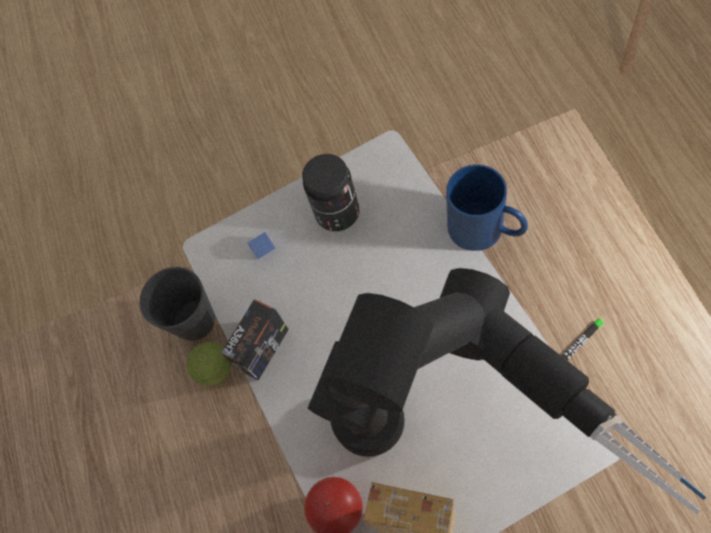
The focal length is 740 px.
### Compute the depth of the box near (255, 339) in camera coordinates.
(A) 96.5 centimetres
(B) 59.4 centimetres
(A) 96.5 centimetres

### Tell me how far into the scene the mug near (479, 199) sits, measured from the camera.
(A) 108.3 centimetres
(B) 181.7 centimetres
(C) 304.8 centimetres
(A) 108.3 centimetres

### Depth ordering question: the spot at (605, 59) in front of the spot at (84, 430) relative to the camera?
(A) Yes
(B) No
(B) No

### farther from camera: the jar near (331, 192) than the spot at (78, 107)?
(A) No
(B) Yes
(A) No

### Quick one: the spot at (281, 346) nearer the lens than the spot at (315, 529)?
(A) No
(B) Yes
(A) No

